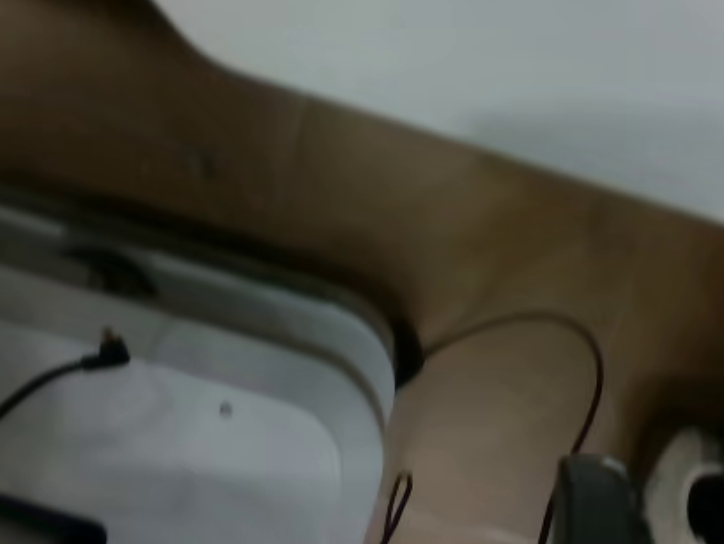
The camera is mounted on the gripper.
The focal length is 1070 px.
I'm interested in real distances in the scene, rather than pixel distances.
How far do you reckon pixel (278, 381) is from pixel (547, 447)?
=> Estimated: 44.1 centimetres.
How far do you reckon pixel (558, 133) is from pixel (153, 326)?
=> Estimated: 32.1 centimetres.
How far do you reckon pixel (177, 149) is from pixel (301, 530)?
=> Estimated: 45.1 centimetres.
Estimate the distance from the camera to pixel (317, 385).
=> Looks like 64.1 centimetres.
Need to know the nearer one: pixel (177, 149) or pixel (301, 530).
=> Pixel (301, 530) is nearer.
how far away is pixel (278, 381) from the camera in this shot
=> Estimated at 63.5 centimetres.
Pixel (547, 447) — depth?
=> Around 100.4 centimetres.
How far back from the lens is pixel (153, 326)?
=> Depth: 63.2 centimetres.
